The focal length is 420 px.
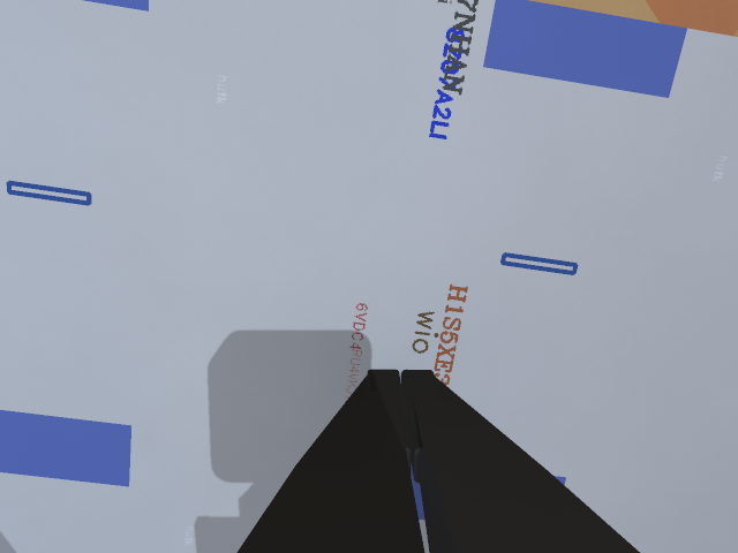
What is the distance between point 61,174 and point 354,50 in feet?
0.286

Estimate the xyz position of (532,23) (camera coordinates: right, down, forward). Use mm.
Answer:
(43, -67, 112)

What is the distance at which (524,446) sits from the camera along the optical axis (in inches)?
5.38

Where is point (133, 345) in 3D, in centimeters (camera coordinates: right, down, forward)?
(-7.1, 2.1, 12.7)

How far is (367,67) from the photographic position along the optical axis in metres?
0.113

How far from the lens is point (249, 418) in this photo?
0.133 meters

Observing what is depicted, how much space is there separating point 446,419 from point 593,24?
0.109m

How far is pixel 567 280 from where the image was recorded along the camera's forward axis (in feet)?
0.413

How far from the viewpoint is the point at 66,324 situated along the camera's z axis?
0.412ft

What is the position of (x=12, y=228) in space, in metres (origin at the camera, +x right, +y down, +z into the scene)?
(-0.101, -0.014, 0.120)

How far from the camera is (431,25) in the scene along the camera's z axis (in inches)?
4.39

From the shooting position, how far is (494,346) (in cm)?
13.0

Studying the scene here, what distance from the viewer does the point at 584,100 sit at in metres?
0.116

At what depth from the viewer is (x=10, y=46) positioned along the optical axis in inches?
4.34
